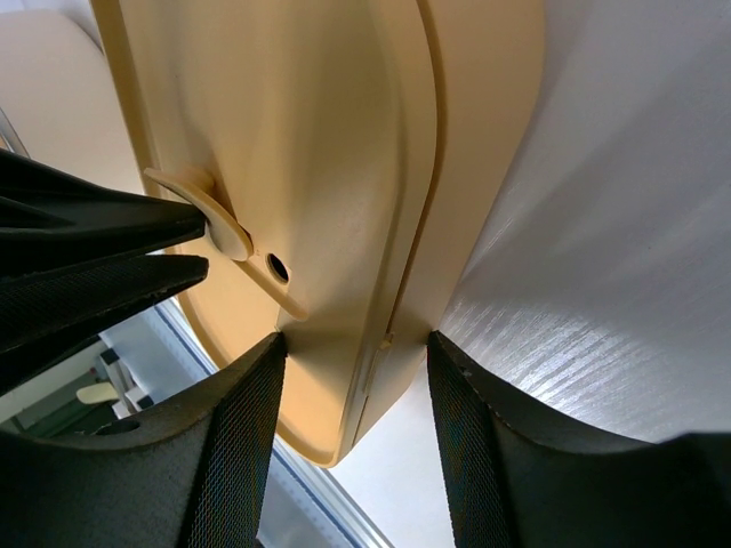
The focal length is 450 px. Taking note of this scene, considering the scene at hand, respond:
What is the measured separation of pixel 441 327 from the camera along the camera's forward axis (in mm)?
163

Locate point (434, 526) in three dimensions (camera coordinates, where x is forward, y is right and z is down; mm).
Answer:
(259, 40, 145)

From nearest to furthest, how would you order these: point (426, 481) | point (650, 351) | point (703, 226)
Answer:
point (703, 226)
point (650, 351)
point (426, 481)

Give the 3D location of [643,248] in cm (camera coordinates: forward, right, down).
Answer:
(10.0, 6.2, -0.7)

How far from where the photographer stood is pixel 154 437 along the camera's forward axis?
0.065 metres

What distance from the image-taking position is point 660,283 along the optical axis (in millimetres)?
101

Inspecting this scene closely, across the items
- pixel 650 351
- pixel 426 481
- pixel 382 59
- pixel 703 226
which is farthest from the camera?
pixel 426 481

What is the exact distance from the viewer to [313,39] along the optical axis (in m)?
0.070

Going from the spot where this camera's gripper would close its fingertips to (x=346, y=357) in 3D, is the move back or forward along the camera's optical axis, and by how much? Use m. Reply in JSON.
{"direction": "back", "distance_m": 0.031}

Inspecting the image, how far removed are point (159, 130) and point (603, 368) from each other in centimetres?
14.5

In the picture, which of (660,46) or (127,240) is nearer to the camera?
(660,46)

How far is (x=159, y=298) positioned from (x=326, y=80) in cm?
8.5

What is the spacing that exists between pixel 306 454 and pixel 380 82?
0.487 feet

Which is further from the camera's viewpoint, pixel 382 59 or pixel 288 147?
pixel 288 147

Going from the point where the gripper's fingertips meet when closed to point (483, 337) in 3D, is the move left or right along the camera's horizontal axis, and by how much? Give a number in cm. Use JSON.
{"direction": "right", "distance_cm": 4.3}

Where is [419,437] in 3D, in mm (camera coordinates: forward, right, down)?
(216, 26, 77)

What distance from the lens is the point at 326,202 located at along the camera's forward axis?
0.091m

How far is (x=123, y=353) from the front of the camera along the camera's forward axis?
2.594ft

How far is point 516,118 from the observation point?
95 millimetres

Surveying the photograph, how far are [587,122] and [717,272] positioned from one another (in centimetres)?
4.1

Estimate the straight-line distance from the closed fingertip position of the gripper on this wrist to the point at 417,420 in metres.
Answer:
0.082

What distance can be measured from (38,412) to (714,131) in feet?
13.792

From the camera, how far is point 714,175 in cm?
8.4

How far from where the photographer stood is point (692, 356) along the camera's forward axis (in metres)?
0.104

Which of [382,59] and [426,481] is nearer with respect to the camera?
[382,59]

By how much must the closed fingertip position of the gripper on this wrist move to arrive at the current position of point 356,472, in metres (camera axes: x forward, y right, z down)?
(0.152, -0.002, 0.111)

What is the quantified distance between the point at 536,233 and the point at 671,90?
4.3cm
